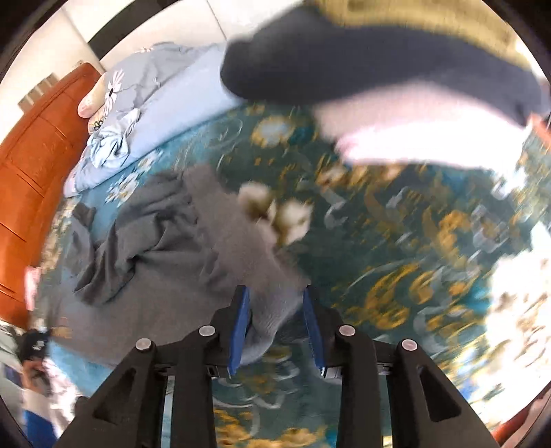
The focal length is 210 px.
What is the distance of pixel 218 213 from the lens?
0.229m

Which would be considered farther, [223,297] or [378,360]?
[223,297]

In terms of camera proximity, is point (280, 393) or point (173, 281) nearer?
point (280, 393)

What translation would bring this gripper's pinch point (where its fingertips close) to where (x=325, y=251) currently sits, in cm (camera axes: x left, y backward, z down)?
(-4.9, -7.4, -2.2)

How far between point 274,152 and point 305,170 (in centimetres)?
6.6

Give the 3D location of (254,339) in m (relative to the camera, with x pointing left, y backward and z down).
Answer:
(0.016, -0.152, 0.082)

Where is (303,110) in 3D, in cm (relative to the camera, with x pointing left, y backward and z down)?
(-5.1, -32.2, -22.2)

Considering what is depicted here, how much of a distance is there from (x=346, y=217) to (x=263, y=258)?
95 mm

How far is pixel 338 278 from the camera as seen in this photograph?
18.7cm

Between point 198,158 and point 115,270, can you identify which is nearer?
point 115,270

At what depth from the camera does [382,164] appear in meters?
0.223

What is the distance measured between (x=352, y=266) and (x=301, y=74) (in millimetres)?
167

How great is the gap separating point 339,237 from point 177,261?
18.4cm

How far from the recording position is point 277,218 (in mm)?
239

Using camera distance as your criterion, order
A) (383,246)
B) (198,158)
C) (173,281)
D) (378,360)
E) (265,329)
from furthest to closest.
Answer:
(198,158) → (173,281) → (383,246) → (265,329) → (378,360)

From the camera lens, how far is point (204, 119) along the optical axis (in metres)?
0.389

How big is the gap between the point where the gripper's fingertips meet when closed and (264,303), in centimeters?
3.9

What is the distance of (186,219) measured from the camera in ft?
0.806

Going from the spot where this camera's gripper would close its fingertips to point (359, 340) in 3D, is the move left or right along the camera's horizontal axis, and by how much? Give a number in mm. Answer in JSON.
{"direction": "right", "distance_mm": 32}

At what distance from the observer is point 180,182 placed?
26.0 cm

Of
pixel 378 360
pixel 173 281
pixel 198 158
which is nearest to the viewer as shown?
pixel 378 360

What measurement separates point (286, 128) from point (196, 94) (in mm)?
317

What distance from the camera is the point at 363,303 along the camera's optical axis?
0.554ft

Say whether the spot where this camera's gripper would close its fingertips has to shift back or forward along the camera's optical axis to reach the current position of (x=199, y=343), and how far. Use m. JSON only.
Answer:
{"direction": "back", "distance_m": 0.060}

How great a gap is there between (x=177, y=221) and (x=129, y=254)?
0.089 m

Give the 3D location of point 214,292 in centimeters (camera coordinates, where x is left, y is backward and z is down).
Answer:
(6.1, -20.4, 5.7)

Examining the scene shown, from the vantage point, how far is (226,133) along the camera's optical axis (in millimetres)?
358
